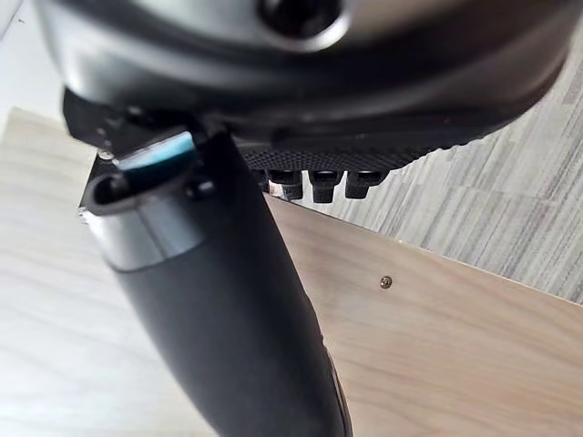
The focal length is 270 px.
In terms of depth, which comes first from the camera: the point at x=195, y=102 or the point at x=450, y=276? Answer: I'd say the point at x=195, y=102.
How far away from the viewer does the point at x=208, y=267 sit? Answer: Roughly 5.2 cm from the viewpoint.
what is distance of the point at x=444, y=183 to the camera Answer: It's about 105.1 cm away.
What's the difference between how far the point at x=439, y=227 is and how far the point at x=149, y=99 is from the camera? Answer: Looks like 98.5 cm.
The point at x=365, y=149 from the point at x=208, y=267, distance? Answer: About 4.5 cm apart.
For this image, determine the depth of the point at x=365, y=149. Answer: Looks like 6.7 cm.
